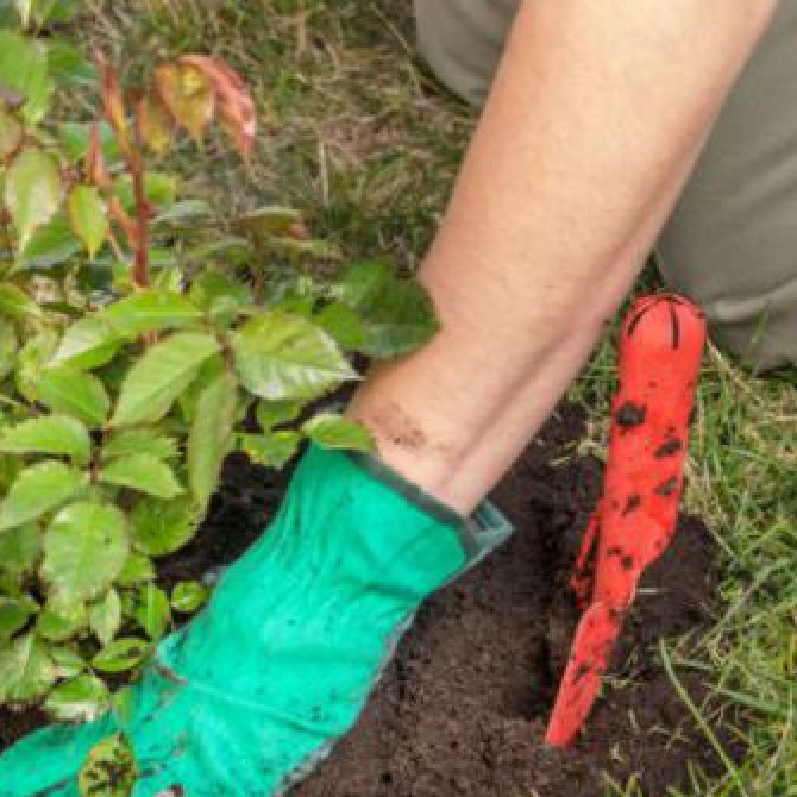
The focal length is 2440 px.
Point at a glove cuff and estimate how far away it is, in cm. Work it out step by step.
Position in the image: (465, 526)
Endpoints: (312, 446), (500, 543)
Size in pixels = sqrt((500 - 312)**2 + (543 - 446)**2) = 212 px
True size ~ 11.5 cm
Depth = focal length * true size / size in pixels = 2440 * 11.5 / 212 = 132.4 cm
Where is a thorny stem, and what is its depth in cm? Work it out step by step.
Position in the image: (141, 212)
Endpoints: (136, 124), (143, 286)
Size in pixels = sqrt((143 - 136)**2 + (286 - 124)**2) = 162 px
True size ~ 7.5 cm
Depth = focal length * true size / size in pixels = 2440 * 7.5 / 162 = 113.0 cm
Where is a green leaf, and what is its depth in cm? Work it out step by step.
Position in the image: (210, 436)
Endpoints: (196, 503), (224, 374)
Size in pixels = sqrt((224 - 196)**2 + (503 - 374)**2) = 132 px
True size ~ 6.0 cm
Depth = focal length * true size / size in pixels = 2440 * 6.0 / 132 = 110.9 cm
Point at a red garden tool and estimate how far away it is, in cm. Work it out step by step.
Position in the image: (631, 491)
Endpoints: (569, 743), (679, 300)
Size in pixels = sqrt((679 - 569)**2 + (743 - 300)**2) = 456 px
True size ~ 23.7 cm
Depth = focal length * true size / size in pixels = 2440 * 23.7 / 456 = 126.8 cm
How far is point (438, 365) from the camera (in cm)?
125.7
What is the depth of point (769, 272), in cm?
164.7
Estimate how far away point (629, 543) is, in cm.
128.7
